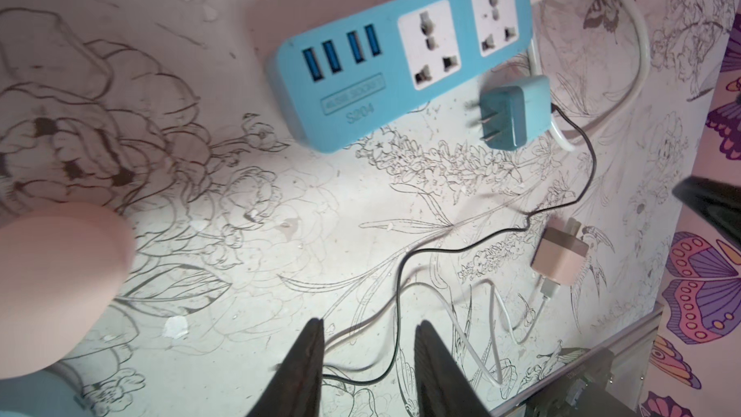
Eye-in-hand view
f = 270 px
Rebuilding this photo as paper cutout layers, should the blue power strip be placed behind the teal charger block at (515, 108)? Format: JSON
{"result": "no"}

In a mirror-image copy of this photo, is the teal charger block at (515, 108) to the left or right of the blue power strip? Format: JSON
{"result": "left"}

Suppose a radar at the camera lens pinged once. Would the echo off the blue power strip arrive after the echo off the teal charger block at (515, 108)? Format: JSON
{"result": "no"}

If the photo were rotated 180 degrees, which side of the teal charger block at (515, 108) would the blue power strip be on, right or left? Format: JSON
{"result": "right"}

